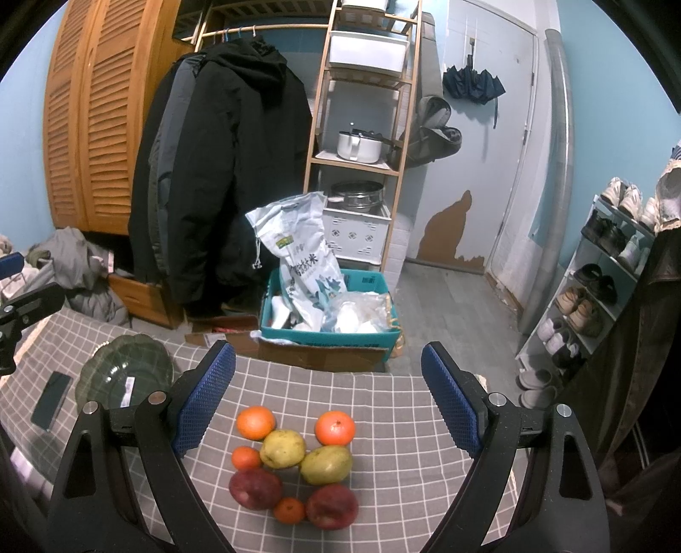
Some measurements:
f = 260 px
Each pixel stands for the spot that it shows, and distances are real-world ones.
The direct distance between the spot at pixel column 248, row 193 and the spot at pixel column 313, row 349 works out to 0.427 meters.
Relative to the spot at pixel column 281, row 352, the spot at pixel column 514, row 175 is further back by 0.713 meters.
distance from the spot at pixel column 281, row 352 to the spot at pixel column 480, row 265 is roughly 1.696 meters
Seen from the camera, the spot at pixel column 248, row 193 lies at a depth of 0.628 meters.
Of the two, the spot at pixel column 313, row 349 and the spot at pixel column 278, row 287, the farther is the spot at pixel column 278, row 287.
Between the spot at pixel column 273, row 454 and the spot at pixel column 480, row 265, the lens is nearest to the spot at pixel column 273, row 454.
